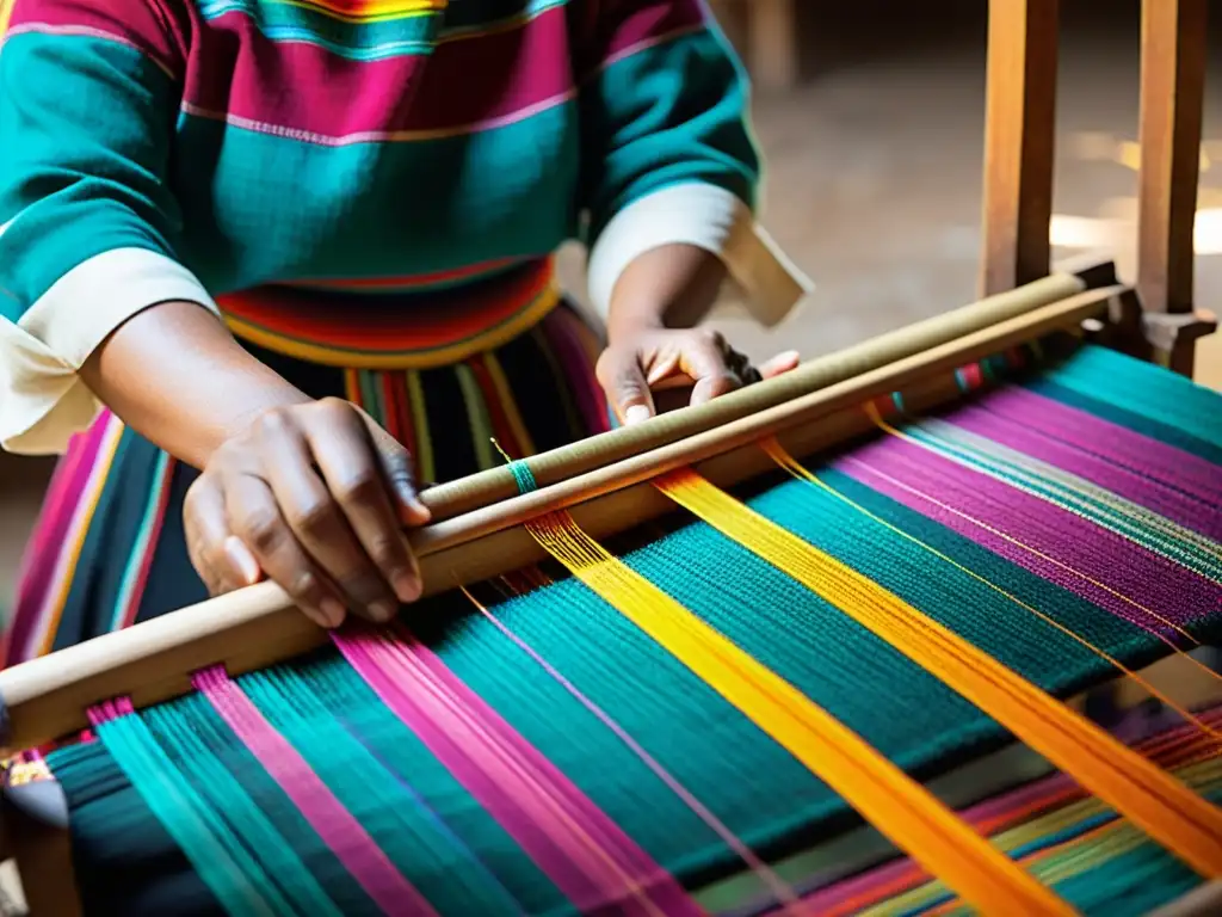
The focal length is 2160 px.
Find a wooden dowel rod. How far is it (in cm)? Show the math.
Pixel: (755, 398)
Opposite edges: (433, 510), (1112, 281)
Size in pixels = √((1112 − 433)² + (510 − 281)²) = 717 px
Physical size ≈ 35.1 cm
Distance = focal length × physical size / size in pixels = 2160 × 35.1 / 717 = 105.7 cm
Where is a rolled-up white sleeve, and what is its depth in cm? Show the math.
Pixel: (704, 232)
Opposite edges: (606, 226), (809, 281)
Size in pixels = √((809 − 606)² + (281 − 226)²) = 210 px
Physical size ≈ 11.8 cm
Distance = focal length × physical size / size in pixels = 2160 × 11.8 / 210 = 121.4 cm
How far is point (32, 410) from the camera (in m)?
1.094
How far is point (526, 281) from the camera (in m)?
1.216
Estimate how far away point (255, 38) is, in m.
1.069
